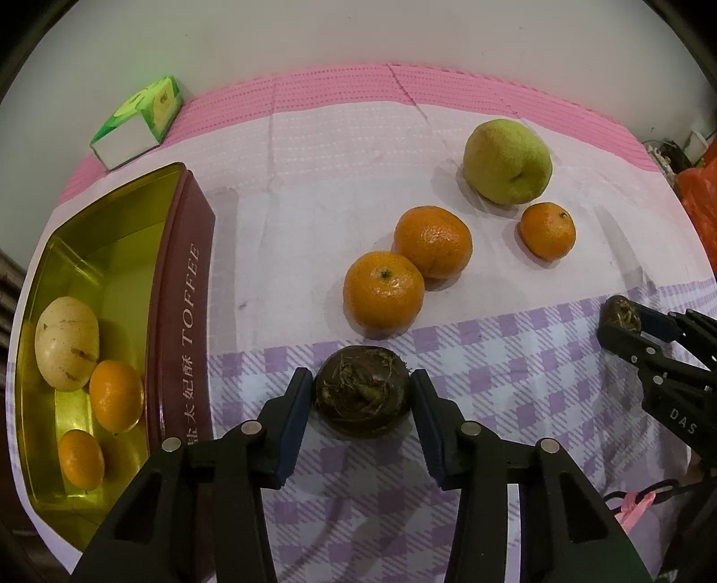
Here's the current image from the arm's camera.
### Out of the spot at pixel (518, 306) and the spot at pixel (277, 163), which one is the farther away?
The spot at pixel (277, 163)

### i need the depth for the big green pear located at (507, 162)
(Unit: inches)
5.4 inches

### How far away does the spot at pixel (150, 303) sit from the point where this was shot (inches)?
3.7 inches

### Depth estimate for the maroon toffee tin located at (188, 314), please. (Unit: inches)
4.8 inches

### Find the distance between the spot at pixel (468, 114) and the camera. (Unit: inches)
9.5 inches

